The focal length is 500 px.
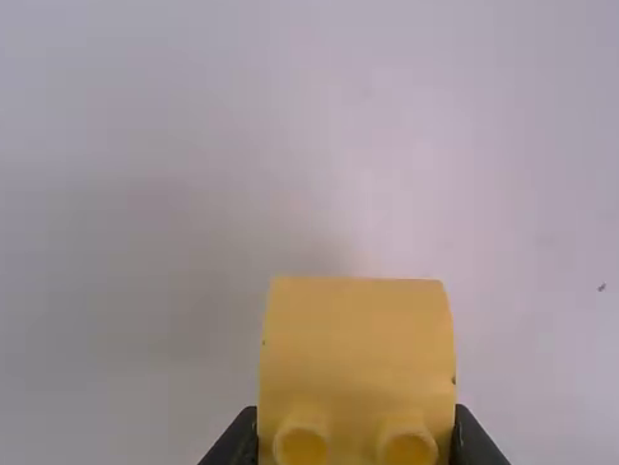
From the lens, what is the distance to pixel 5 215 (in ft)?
0.449

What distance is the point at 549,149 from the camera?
0.483ft

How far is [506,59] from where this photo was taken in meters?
0.145

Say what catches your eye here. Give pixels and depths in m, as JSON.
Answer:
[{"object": "yellow block", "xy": [358, 352], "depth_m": 0.086}]

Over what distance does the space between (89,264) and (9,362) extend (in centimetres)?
3.5

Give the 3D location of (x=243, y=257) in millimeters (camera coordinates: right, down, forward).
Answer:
(-18, 7, 142)

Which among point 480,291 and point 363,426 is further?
point 480,291

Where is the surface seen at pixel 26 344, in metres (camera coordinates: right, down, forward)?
(-0.077, 0.031, 0.139)

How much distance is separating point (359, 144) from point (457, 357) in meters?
0.070

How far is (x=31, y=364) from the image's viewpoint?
0.456 feet

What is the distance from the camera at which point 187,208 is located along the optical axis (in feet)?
0.460

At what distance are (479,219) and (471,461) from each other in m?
0.092

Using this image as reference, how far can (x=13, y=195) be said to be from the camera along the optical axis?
137 mm

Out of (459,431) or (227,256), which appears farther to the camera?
(227,256)

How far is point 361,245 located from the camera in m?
0.144

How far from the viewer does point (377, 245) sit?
0.474 ft

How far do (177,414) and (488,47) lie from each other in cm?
13.9
